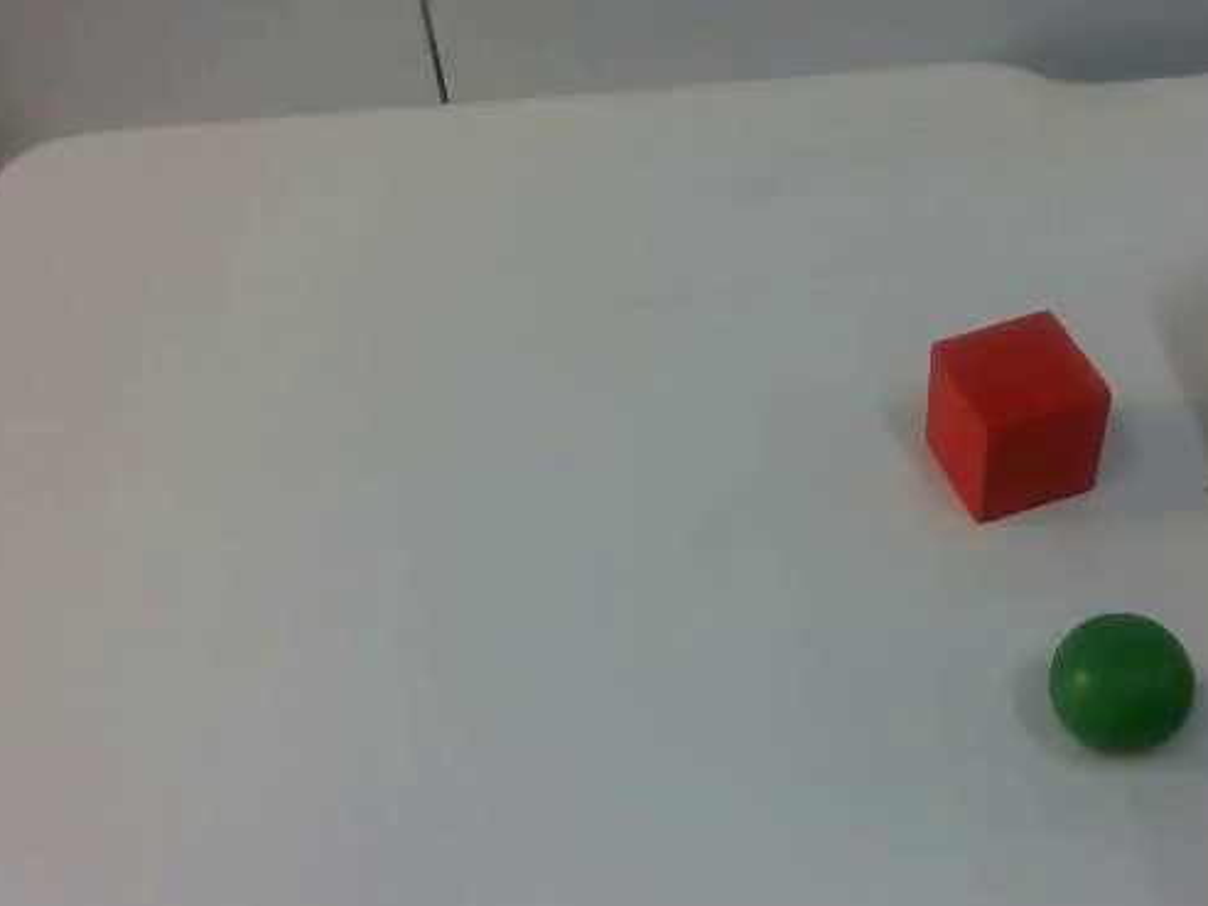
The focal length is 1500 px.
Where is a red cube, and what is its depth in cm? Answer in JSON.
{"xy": [1017, 413], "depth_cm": 51.3}
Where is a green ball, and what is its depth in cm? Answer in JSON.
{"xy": [1120, 678], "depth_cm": 45.4}
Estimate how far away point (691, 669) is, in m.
0.51
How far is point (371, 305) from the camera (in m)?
0.65
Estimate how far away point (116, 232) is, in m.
0.69
